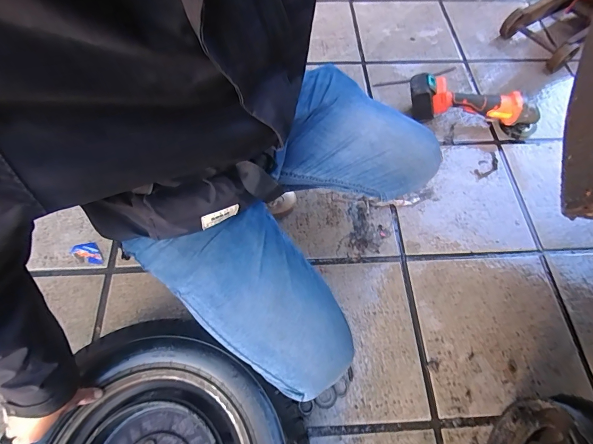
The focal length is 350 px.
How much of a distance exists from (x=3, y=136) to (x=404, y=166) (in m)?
0.532

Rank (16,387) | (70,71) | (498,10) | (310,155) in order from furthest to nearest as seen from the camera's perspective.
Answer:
(498,10)
(310,155)
(16,387)
(70,71)

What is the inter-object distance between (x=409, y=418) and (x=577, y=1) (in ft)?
4.591

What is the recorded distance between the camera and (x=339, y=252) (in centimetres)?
79.8

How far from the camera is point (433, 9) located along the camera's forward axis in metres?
1.232

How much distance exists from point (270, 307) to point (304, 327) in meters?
0.052

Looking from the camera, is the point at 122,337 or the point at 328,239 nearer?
the point at 122,337

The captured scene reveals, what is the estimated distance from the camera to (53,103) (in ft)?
0.650

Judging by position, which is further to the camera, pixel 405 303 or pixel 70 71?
pixel 405 303

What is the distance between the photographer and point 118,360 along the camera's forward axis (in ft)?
1.917

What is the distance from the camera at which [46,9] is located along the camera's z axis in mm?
153

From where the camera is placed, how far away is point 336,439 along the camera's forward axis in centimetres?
62.9

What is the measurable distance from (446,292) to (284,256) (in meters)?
0.445

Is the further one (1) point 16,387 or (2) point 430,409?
(2) point 430,409

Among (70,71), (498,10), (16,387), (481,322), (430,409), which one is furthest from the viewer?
(498,10)

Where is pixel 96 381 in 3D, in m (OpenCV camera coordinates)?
(-0.331, 0.264, 0.573)

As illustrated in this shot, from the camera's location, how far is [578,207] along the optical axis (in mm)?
421

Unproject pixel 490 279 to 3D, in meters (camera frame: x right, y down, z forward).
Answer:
(0.436, 0.128, 0.775)

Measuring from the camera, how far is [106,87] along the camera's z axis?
0.212m

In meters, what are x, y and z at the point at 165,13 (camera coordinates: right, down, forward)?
(-0.076, -0.120, 0.199)

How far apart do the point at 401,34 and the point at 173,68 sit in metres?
1.160

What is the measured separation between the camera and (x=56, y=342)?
454 mm

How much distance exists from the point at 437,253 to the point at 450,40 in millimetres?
793
